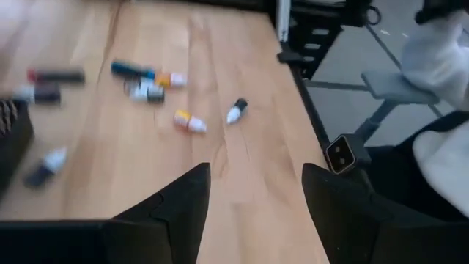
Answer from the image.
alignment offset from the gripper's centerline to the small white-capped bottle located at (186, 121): 8 cm left, 4 cm down
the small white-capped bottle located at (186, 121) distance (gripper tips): 23 cm
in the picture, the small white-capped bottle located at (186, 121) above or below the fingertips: above
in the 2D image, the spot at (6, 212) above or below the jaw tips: below
